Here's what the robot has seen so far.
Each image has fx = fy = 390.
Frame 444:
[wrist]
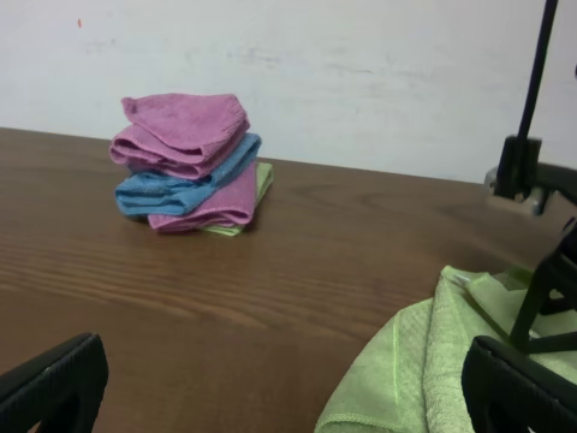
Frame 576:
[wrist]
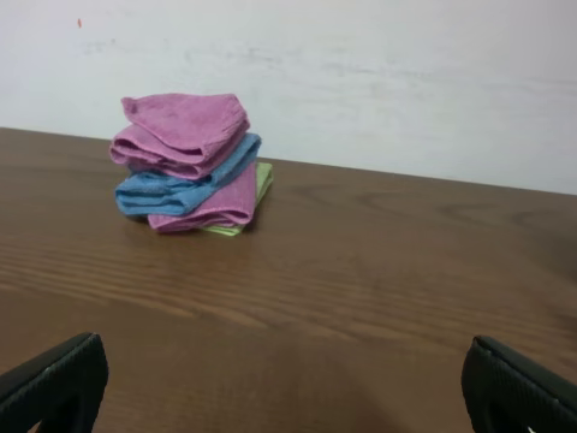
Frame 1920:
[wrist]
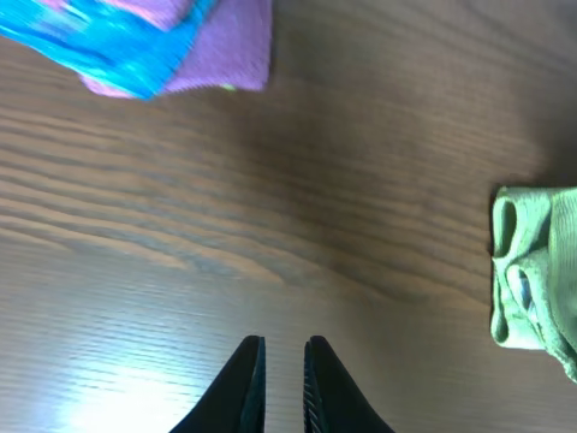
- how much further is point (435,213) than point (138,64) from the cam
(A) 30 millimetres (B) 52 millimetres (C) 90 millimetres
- (C) 90 millimetres
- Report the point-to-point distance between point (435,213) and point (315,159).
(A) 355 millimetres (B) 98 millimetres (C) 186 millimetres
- (B) 98 millimetres
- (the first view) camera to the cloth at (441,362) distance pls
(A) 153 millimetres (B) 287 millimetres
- (B) 287 millimetres
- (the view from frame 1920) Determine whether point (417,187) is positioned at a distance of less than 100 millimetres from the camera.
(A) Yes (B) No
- (B) No
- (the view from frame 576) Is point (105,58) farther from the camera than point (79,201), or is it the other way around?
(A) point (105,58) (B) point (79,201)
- (A) point (105,58)
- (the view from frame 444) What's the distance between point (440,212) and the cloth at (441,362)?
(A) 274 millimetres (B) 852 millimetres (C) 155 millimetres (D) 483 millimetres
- (A) 274 millimetres
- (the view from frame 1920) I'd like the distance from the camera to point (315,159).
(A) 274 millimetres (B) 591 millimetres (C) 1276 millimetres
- (A) 274 millimetres
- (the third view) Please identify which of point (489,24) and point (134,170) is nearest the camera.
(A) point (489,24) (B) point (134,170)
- (B) point (134,170)
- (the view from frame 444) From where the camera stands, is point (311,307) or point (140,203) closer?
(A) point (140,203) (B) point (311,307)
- (B) point (311,307)
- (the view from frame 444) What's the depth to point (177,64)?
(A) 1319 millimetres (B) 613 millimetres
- (B) 613 millimetres
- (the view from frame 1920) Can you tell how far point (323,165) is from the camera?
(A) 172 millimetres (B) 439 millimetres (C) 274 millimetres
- (C) 274 millimetres
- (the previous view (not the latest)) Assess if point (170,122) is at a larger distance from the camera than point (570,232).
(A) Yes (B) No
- (B) No
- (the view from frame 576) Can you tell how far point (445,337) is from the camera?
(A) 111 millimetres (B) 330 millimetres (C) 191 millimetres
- (B) 330 millimetres
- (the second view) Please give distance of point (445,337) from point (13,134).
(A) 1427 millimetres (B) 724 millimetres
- (B) 724 millimetres
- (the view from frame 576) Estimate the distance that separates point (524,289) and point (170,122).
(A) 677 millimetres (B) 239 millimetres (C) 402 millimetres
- (C) 402 millimetres
